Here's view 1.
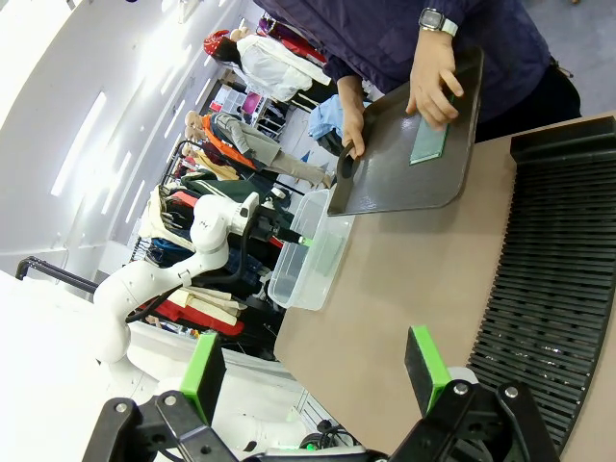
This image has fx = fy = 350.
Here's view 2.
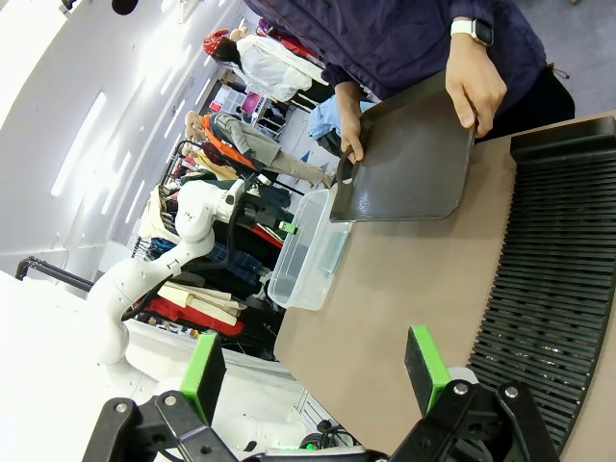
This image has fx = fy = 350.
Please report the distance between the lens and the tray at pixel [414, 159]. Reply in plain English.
The tray at pixel [414, 159] is at a depth of 23.3 inches.
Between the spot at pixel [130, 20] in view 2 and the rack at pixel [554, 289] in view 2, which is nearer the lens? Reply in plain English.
Between the rack at pixel [554, 289] in view 2 and the spot at pixel [130, 20] in view 2, the one more in the foreground is the rack at pixel [554, 289] in view 2.
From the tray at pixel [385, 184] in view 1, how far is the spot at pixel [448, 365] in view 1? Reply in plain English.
The tray at pixel [385, 184] in view 1 and the spot at pixel [448, 365] in view 1 are 13.5 inches apart.
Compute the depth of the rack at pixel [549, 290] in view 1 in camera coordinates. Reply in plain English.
The camera's distance to the rack at pixel [549, 290] in view 1 comes out to 14.0 inches.
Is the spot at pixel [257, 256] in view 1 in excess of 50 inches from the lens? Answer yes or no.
yes
